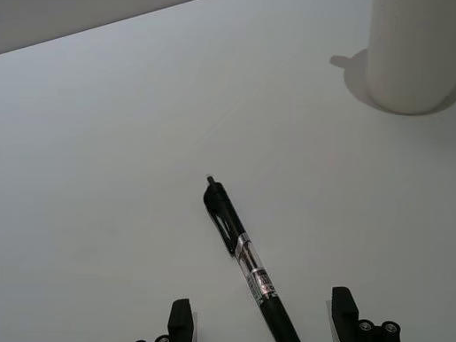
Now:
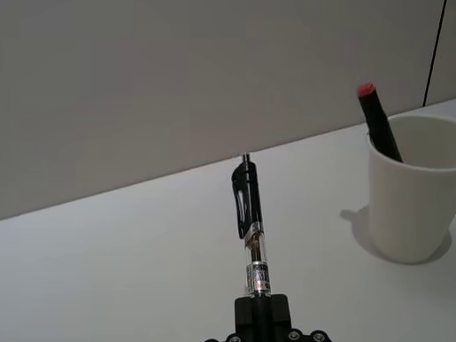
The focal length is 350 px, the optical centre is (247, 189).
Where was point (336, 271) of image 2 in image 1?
[324, 125]
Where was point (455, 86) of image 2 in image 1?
out of view
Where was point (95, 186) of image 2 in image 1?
[20, 35]
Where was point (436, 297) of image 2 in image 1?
[442, 151]
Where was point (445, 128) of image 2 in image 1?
out of view
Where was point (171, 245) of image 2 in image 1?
[120, 103]
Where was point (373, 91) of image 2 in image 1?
out of view
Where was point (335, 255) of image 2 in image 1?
[323, 107]
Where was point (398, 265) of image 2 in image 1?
[400, 117]
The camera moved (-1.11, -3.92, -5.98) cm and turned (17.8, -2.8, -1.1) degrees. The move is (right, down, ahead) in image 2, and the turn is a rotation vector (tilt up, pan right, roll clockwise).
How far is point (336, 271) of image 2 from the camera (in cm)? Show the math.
In image 1: (324, 125)
Lens distortion: small
With the camera's turn undone = (324, 125) rotated by (-17.8, 2.8, 1.1) degrees = (342, 236)
Parallax in y = 236 − 271 = -35 px
Pixels from centre = 236 − 189 = 47 px
Depth = (focal length × move down − pixels from centre × move ahead) / parallax = (350 × (-3.92) − 47 × (-5.98)) / (-35) = (-1372 − (-281.06)) / (-35) = -1090.94 / (-35) = 31.2 cm
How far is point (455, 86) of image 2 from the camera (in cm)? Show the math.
In image 1: out of view, so can't triangulate
Depth ≈ 54.3 cm
